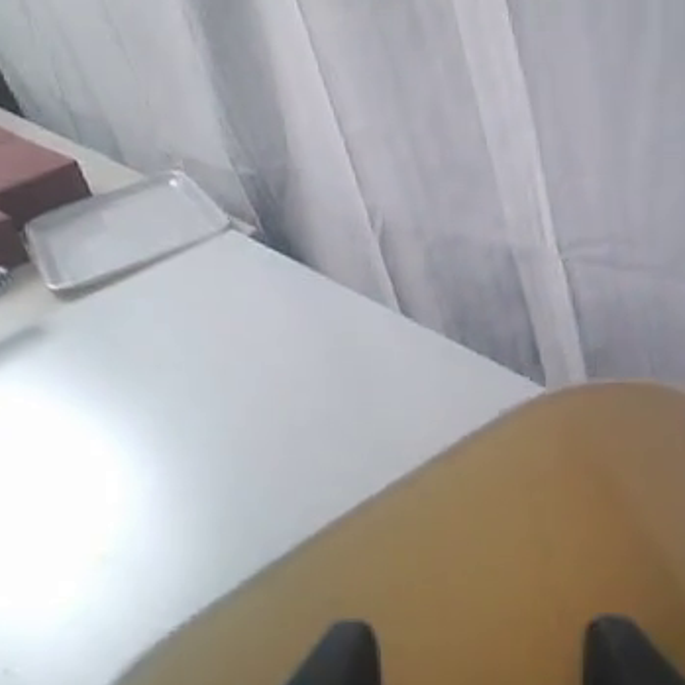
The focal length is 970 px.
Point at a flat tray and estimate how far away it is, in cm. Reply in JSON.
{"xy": [124, 234], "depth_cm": 99.9}
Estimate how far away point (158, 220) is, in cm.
100.8
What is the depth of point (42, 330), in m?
0.839
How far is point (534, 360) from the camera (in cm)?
70.6
